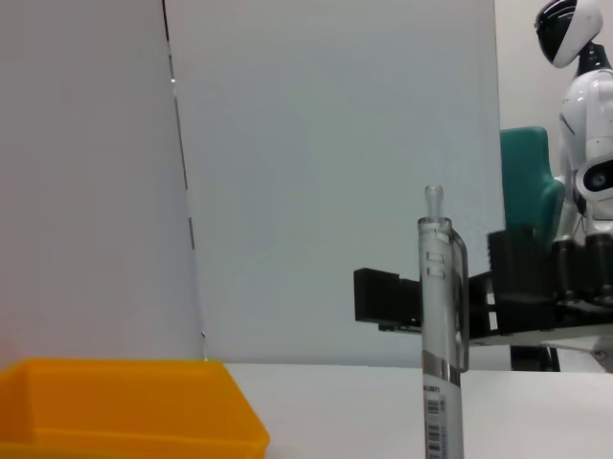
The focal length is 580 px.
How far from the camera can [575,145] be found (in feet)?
6.061

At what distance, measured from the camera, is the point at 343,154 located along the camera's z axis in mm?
716

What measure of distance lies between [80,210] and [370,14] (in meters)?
0.391

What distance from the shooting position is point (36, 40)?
20.82 inches

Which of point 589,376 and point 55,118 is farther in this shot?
point 589,376

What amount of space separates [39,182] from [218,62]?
30.0 centimetres

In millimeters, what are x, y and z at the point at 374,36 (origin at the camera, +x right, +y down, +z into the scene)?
(87, -228, 684)

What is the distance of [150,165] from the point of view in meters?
0.701

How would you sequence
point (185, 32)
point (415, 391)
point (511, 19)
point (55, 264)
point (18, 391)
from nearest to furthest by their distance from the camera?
1. point (18, 391)
2. point (55, 264)
3. point (415, 391)
4. point (185, 32)
5. point (511, 19)

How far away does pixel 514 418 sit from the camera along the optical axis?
1.874 ft

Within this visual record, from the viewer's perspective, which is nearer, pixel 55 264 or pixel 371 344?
pixel 55 264

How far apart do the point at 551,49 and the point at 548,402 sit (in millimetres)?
1591

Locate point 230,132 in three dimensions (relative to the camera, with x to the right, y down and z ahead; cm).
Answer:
(-8.9, -12.8, 74.9)

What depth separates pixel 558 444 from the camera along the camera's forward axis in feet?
1.691

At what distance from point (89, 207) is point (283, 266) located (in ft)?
0.868

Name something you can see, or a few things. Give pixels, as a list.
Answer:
- pen [441, 316]

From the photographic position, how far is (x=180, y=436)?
0.458 metres

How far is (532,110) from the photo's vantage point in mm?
2242
